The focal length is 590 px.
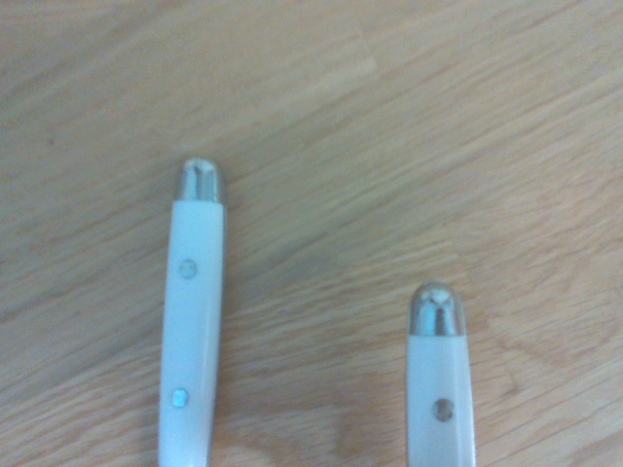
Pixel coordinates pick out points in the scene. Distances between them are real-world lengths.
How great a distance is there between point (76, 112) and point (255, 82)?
0.057 metres

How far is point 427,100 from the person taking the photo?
7.03 inches

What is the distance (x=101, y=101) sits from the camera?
0.613ft

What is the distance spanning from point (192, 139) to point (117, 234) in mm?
37

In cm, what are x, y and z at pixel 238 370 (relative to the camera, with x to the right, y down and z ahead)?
(-2.2, 4.2, 17.6)

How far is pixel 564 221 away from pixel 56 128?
157mm

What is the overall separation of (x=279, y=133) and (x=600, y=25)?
100 mm

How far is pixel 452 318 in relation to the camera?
0.471ft

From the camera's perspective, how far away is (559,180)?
17.3 centimetres

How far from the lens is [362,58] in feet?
0.595

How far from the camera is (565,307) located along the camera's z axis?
0.170m

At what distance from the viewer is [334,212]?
0.583 ft

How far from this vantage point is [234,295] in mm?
178

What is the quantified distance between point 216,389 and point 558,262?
106mm

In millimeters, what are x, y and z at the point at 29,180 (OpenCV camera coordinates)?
(-89, -15, 186)

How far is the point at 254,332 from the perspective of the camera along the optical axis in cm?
17.7

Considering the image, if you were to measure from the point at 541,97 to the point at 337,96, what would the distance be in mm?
60

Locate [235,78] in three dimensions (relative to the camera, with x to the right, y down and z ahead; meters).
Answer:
(-0.024, -0.047, 0.184)
